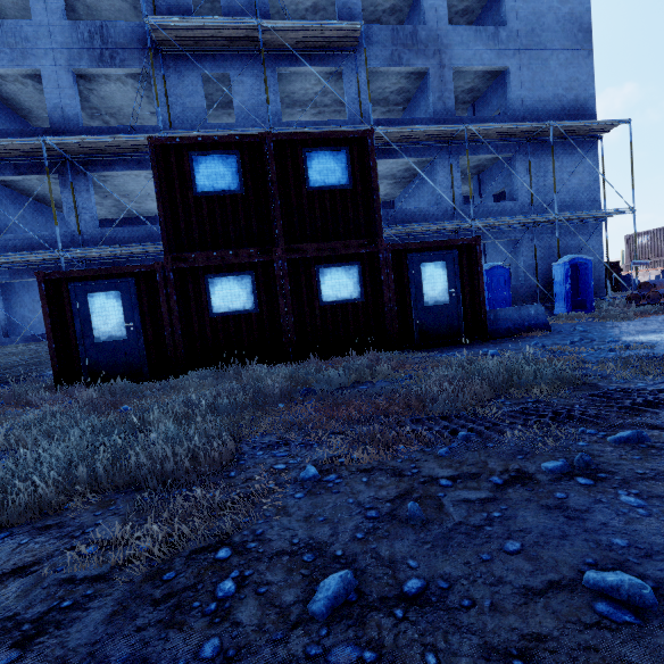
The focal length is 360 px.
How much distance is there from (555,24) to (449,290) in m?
18.0

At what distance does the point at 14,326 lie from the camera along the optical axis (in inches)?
637

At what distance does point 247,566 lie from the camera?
173cm

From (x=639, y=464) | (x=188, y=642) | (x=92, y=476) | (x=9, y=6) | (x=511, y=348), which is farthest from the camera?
(x=9, y=6)

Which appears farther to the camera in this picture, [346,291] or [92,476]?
[346,291]

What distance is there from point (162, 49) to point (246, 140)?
11.0 m

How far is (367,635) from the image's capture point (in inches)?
50.3

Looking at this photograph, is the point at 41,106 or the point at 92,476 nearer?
the point at 92,476

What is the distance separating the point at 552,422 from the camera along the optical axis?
9.84 feet

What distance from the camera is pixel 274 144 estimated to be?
8.22 meters

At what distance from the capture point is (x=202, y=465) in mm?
2858

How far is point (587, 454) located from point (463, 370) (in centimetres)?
266

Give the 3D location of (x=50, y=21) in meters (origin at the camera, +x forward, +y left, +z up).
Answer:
(14.73, 10.89, 12.05)

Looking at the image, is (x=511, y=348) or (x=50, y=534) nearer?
(x=50, y=534)

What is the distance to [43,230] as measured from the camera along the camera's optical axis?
1911 centimetres

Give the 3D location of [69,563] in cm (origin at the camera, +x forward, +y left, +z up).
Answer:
(193, 137, -122)

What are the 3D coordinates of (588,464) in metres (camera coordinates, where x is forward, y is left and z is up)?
(2.24, -1.63, -0.84)

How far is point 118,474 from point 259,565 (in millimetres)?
1718

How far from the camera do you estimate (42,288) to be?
303 inches

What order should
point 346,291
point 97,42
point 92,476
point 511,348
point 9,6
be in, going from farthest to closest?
point 9,6 → point 97,42 → point 346,291 → point 511,348 → point 92,476

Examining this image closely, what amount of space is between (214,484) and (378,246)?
7.01m

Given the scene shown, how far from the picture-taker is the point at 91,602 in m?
1.63

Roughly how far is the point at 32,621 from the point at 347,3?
70.1 ft
